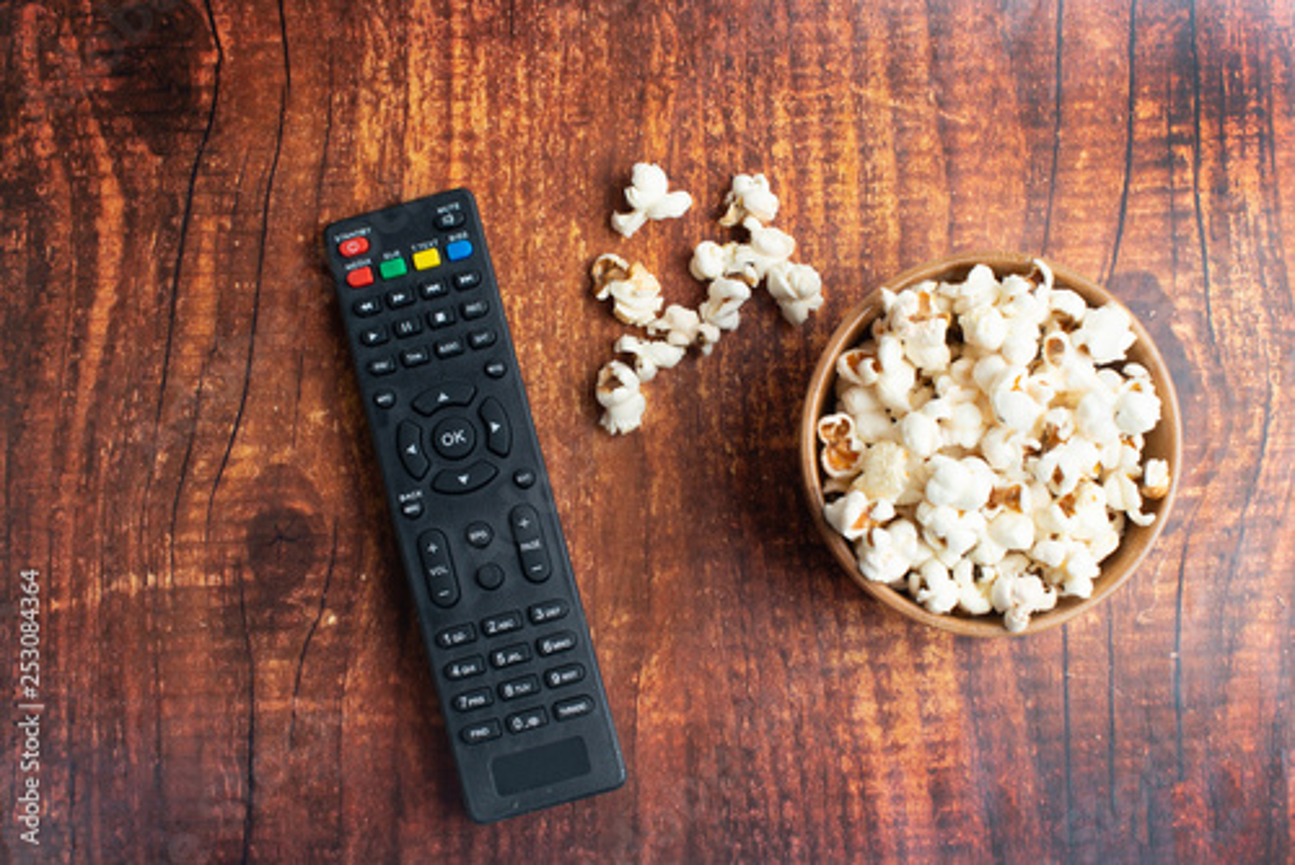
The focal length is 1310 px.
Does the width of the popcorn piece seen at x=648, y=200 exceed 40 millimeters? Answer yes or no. no
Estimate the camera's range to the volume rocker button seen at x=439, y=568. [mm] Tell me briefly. Maybe 390 millimeters.
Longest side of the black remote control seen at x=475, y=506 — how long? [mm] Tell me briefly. Estimated 185 millimeters.
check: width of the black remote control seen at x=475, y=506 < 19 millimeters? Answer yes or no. no
